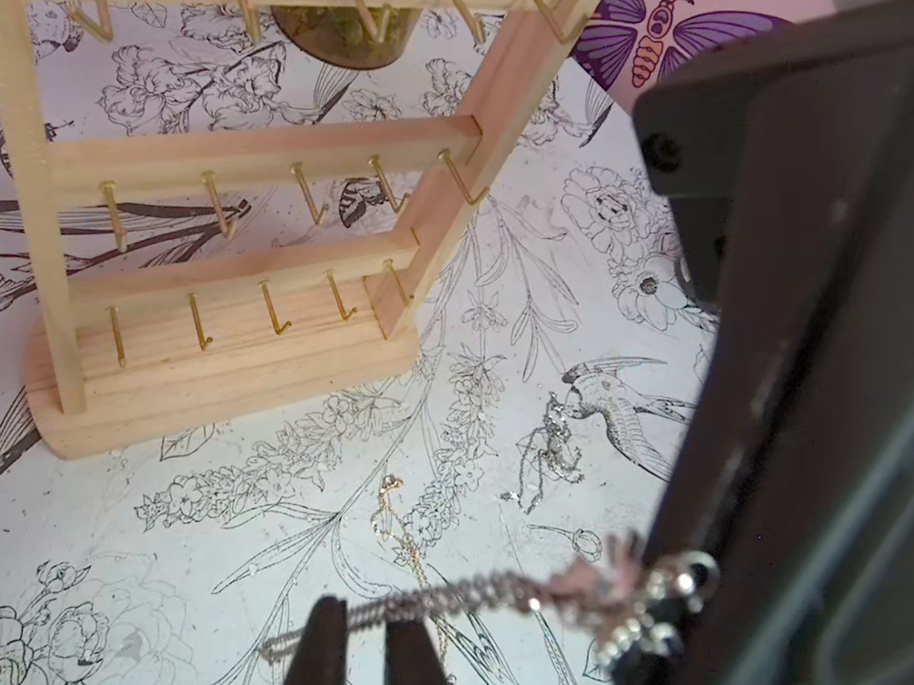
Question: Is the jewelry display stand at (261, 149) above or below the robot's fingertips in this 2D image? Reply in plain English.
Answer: In the 2D image, the jewelry display stand at (261, 149) is above the robot's fingertips.

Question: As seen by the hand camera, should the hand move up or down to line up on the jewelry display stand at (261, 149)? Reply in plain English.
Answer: Up.

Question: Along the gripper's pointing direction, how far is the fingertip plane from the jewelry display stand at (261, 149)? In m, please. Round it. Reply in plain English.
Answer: It's 0.20 m.

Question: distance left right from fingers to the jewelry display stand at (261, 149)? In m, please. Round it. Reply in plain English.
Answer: Roughly 0.05 m left for the jewelry display stand at (261, 149).

